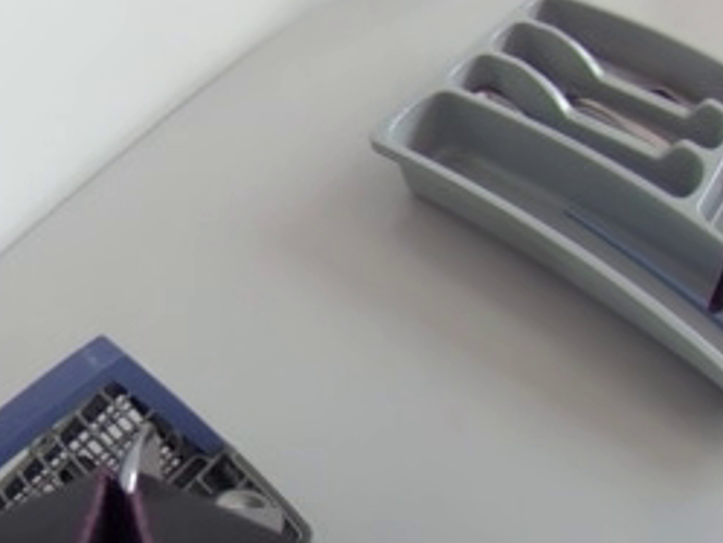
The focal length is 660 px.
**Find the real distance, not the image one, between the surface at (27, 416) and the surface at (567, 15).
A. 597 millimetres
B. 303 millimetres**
A.

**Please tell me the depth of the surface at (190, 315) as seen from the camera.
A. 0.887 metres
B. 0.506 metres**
B.

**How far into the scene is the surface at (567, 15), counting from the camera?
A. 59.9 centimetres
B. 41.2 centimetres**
A.

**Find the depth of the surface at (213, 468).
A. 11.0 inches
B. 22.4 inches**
A.

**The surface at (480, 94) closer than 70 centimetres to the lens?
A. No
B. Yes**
B.

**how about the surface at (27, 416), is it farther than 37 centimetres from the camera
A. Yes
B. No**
B.

